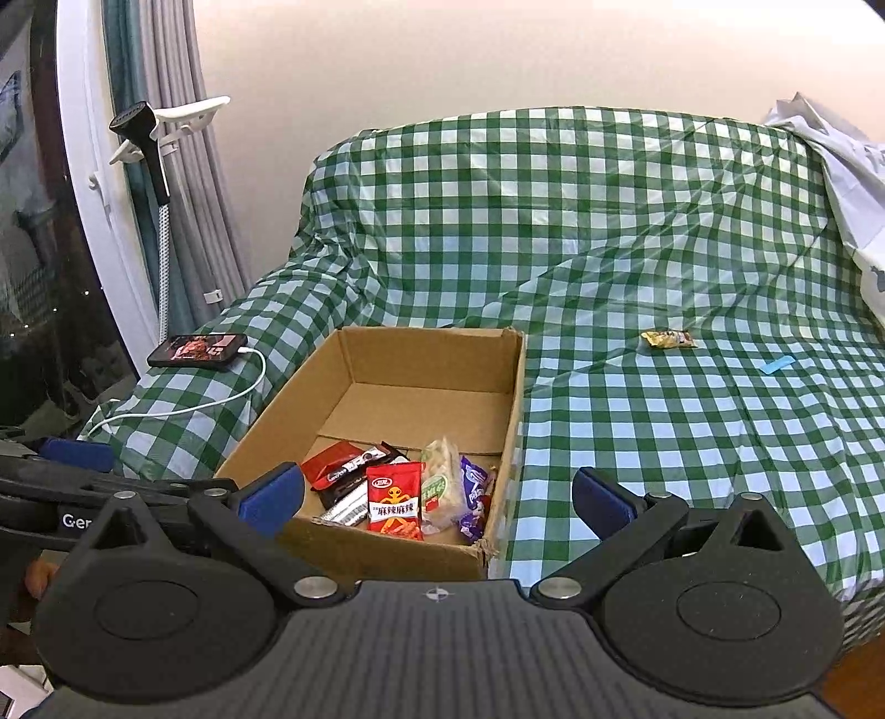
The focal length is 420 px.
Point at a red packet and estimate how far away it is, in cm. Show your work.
Location: (394, 485)
Edges: (368, 501), (420, 501)
Size in pixels = 420 - 368 = 52 px
True size ≈ 5.7 cm
Depth = focal length × true size / size in pixels = 420 × 5.7 / 52 = 46.0 cm
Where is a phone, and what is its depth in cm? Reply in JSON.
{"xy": [182, 350], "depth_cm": 52.2}
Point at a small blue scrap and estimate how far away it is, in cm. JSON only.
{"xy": [785, 360], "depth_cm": 57.5}
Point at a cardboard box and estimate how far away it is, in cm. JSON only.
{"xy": [407, 387], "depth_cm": 63.6}
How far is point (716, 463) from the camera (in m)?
0.441
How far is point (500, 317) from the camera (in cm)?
75.4
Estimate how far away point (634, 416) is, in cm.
55.4
